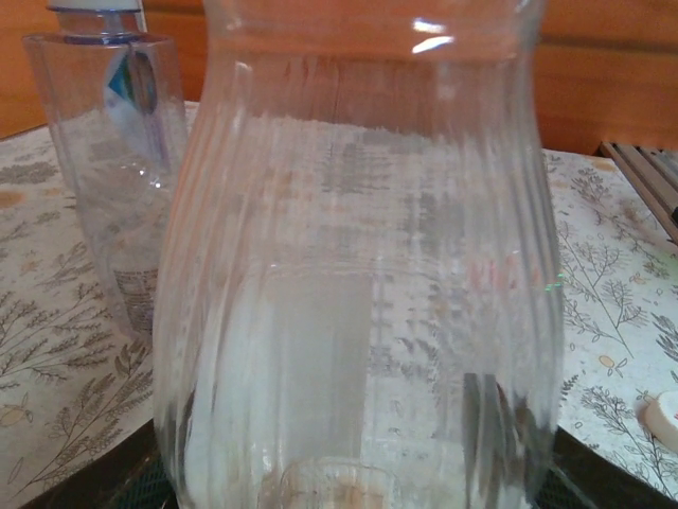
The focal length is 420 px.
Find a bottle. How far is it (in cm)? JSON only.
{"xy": [107, 74], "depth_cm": 15.5}
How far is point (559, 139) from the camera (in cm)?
58.3
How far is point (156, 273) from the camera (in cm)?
20.5
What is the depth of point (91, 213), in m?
0.187
